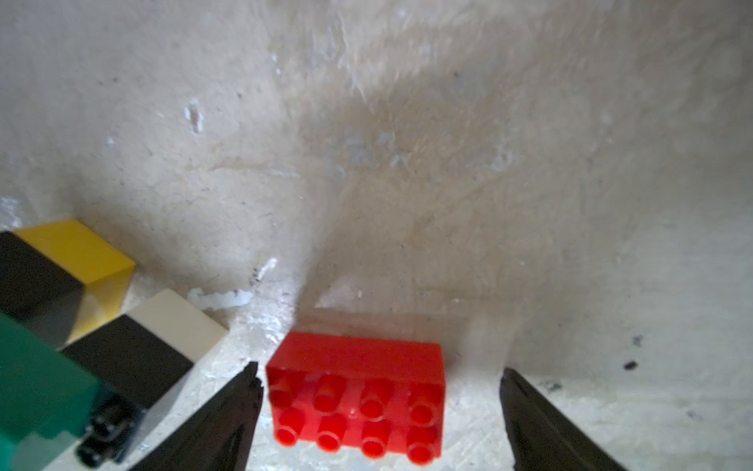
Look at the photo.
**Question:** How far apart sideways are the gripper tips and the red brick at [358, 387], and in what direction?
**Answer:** Around 0.6 centimeters left.

